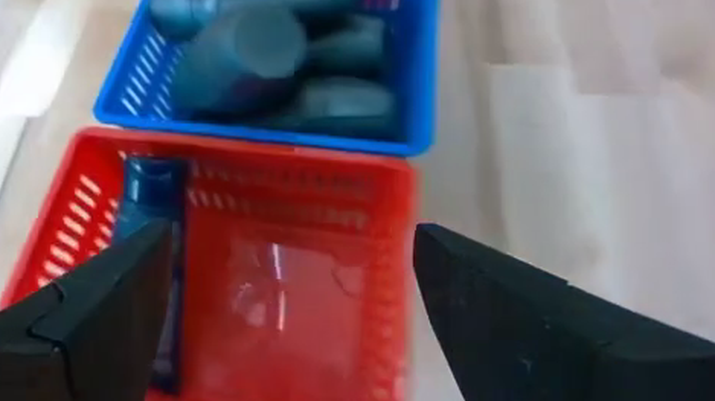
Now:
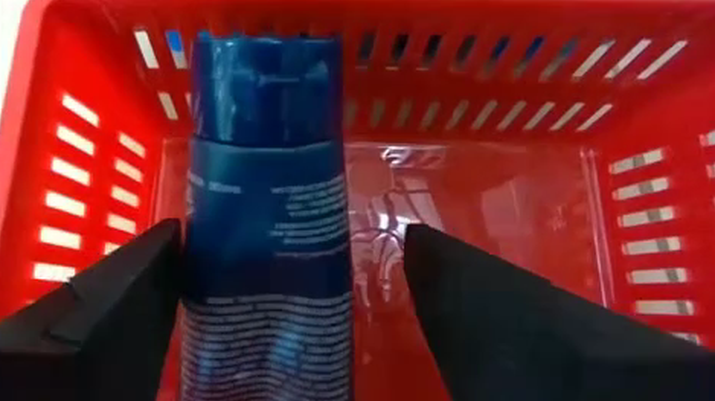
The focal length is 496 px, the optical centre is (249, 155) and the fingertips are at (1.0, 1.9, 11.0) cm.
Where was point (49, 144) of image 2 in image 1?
[71, 197]
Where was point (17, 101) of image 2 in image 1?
[61, 177]
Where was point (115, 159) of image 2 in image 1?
[104, 210]
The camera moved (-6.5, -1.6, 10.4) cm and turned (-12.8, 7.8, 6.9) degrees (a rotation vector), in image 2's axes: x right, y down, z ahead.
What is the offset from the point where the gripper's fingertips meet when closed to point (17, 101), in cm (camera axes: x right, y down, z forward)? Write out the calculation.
Same point in image 1: (61, 177)
Lens distortion: small
With the camera's turn undone = (61, 177) rotated by (12.8, -7.8, -6.9) degrees = (-26, 92)
Parallax in x = -26 - 17 = -43 px
Pixels from centre = -26 - 249 = -275 px
Depth = (focal length * move right - pixels from centre * move ahead) / parallax = (496 * (-6.5) - (-275) * 10.4) / (-43) = (-3224 - (-2860)) / (-43) = -364 / (-43) = 8.5 cm
Right of the camera = (x - centre x) * depth / focal length = (17 - 249) * 8.5 / 496 = -4.0 cm
Down from the camera = (y - centre y) * depth / focal length = (101 - 155) * 8.5 / 496 = -0.9 cm
Offset = (right, down, depth) - fingertips = (-4.0, -0.9, 8.5) - (1.0, 1.9, 11.0) = (-5.0, -2.8, -2.5) cm
If I closed now, would that point be between the fingertips? no
